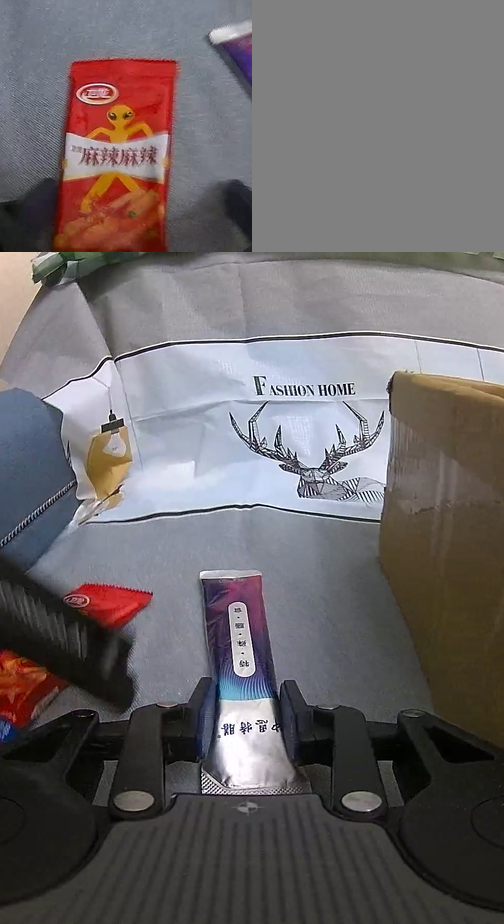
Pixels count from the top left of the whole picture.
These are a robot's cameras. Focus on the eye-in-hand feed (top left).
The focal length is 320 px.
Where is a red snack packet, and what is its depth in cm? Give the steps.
Location: (117, 161)
Edges: (63, 163), (169, 167)
Apparent span = √((169 - 63)² + (167 - 163)²) = 106 px
Actual span ≈ 5.3 cm
Distance = focal length · actual span / apparent span = 320 · 5.3 / 106 = 16.0 cm
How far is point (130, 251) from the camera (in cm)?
13.6
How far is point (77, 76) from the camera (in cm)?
18.3
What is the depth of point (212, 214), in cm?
14.5
